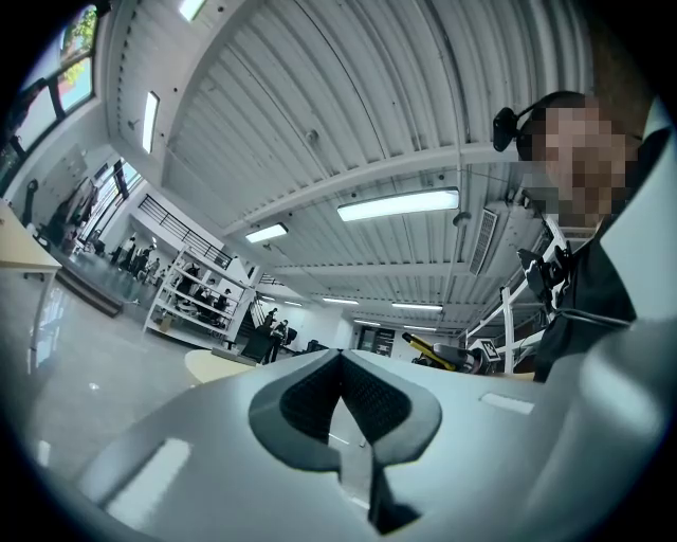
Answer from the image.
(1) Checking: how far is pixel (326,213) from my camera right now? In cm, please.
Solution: 231.0
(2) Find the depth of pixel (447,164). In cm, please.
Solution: 106.0
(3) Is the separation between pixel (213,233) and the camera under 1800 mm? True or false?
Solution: false
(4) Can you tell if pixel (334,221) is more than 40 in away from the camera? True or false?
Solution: true
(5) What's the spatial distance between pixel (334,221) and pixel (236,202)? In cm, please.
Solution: 189.2
